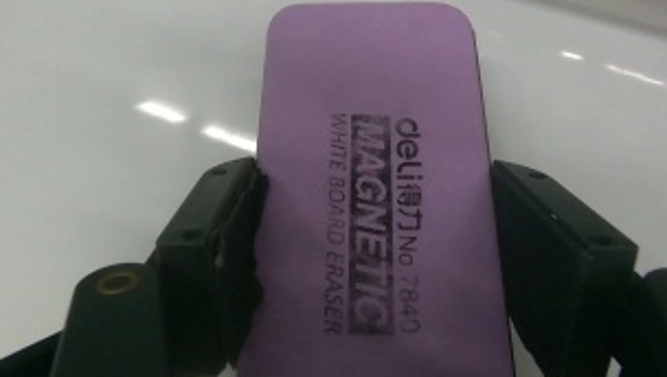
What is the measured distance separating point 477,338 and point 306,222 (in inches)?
1.34

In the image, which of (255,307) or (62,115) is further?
(62,115)

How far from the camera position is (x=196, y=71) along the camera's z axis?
14.3 cm

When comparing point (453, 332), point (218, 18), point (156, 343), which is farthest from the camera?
point (218, 18)

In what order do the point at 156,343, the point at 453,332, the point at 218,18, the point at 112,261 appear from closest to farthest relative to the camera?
the point at 156,343, the point at 453,332, the point at 112,261, the point at 218,18

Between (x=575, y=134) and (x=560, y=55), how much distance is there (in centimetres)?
2.7

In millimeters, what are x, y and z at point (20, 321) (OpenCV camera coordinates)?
(-78, 33, 117)

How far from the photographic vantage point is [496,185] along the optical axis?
3.35 inches

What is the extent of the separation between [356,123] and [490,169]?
26 mm

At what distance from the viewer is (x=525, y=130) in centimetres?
13.6

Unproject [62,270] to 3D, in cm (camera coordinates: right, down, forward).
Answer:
(-7.0, 2.1, 12.2)

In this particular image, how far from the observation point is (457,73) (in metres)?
0.095

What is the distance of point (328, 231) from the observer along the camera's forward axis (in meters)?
0.084

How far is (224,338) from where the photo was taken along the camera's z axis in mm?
71

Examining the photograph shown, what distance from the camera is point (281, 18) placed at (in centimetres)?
10.0

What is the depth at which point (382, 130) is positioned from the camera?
0.091m

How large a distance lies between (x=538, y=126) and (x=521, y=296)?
72 mm

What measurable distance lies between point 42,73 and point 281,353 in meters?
0.122

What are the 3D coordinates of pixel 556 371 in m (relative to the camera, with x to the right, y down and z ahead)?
(0.034, 0.028, 0.074)

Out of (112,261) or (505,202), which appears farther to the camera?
(112,261)

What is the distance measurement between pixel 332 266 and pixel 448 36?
0.175 feet

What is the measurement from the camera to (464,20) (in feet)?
0.326
